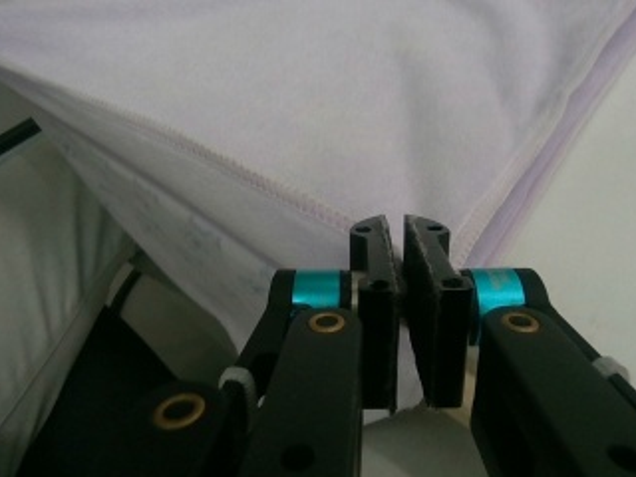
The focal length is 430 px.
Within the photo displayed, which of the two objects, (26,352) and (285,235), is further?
(26,352)

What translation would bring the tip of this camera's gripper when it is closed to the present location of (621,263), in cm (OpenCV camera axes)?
(9.1, 0.3, 3.4)

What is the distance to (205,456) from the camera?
0.048m

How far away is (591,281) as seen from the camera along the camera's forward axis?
5.68 inches

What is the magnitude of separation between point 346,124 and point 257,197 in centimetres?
6.0

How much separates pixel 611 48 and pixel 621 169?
0.088m

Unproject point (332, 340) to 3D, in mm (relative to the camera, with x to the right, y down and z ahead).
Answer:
(2, 16, 67)

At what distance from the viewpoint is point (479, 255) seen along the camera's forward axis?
15.8cm

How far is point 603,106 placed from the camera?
0.625 ft

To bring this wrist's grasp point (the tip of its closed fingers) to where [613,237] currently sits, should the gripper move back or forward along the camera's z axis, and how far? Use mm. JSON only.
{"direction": "forward", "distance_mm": 41}

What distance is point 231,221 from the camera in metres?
0.172

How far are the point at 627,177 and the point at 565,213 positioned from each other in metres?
0.033

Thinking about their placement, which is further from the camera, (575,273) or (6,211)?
(6,211)

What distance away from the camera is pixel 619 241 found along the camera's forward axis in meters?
0.151

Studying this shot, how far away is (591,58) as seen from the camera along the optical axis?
205mm

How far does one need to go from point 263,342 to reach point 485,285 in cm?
4.3

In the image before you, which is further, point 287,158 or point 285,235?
point 287,158

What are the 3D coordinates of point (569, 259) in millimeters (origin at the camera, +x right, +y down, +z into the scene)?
(92, 8, 150)

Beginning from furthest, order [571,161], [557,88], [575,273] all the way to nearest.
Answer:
[557,88], [571,161], [575,273]

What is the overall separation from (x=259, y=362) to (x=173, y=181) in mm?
128

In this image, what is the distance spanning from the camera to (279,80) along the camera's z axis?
0.223 meters

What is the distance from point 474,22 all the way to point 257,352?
0.237 meters

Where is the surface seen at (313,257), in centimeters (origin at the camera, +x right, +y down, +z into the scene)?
(-0.1, 0.7, 16.0)

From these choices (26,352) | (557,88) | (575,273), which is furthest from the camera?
(26,352)

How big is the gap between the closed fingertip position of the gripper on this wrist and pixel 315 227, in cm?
5.5

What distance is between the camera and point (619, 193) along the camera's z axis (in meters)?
0.162

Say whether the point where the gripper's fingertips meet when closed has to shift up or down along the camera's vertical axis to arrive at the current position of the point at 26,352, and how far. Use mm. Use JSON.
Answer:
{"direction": "down", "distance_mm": 62}
